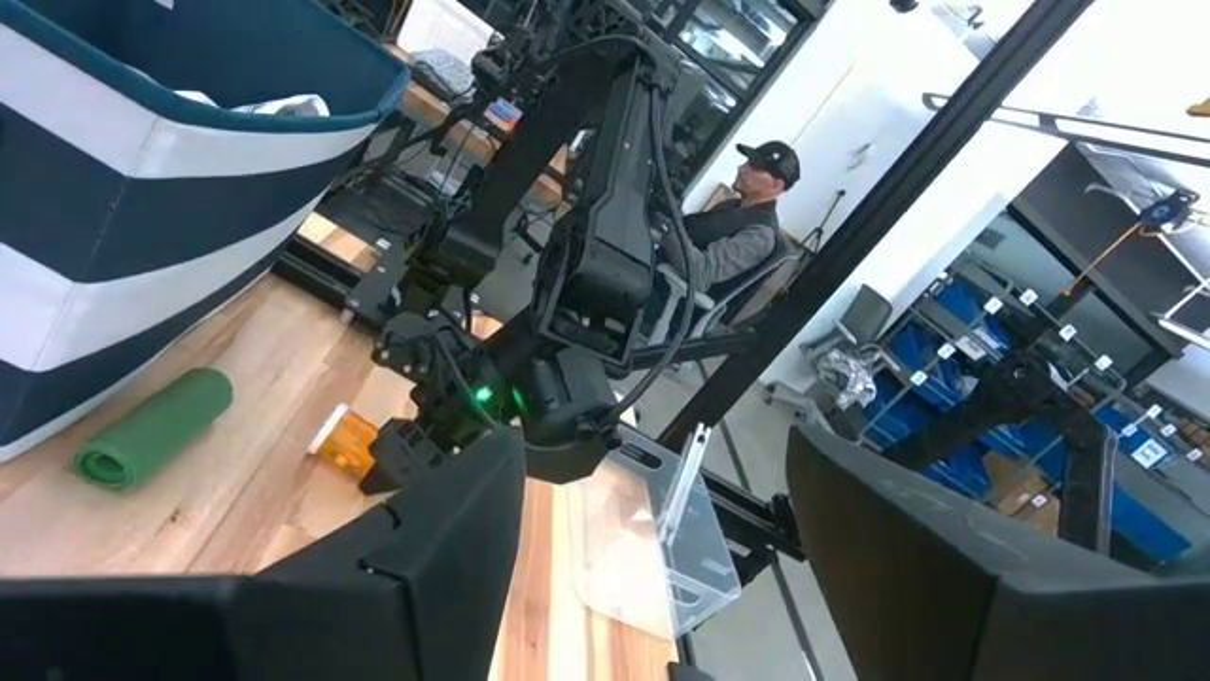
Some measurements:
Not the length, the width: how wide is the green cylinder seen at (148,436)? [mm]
Approx. 40 mm.
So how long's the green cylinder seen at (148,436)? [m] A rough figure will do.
Approx. 0.11 m.
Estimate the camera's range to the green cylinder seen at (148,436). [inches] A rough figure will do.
Approx. 15 in.
